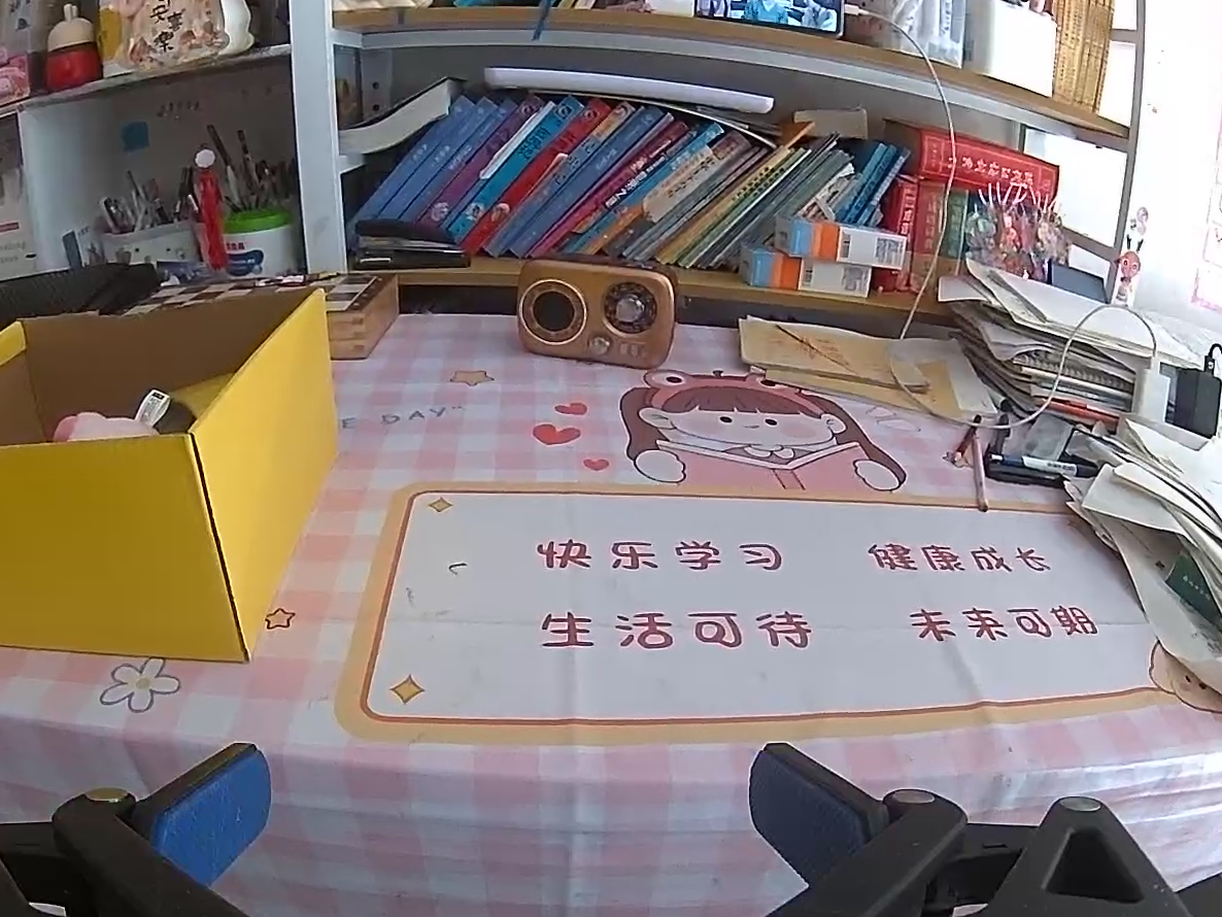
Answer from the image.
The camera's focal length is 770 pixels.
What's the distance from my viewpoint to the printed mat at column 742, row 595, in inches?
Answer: 15.5
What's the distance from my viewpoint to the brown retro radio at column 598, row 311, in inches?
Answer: 24.9
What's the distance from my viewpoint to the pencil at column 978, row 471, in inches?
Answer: 20.0
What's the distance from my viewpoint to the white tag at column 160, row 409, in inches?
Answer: 14.4
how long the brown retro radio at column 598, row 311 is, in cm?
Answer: 14.1
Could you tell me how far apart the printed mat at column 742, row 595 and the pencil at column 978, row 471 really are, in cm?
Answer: 28.0
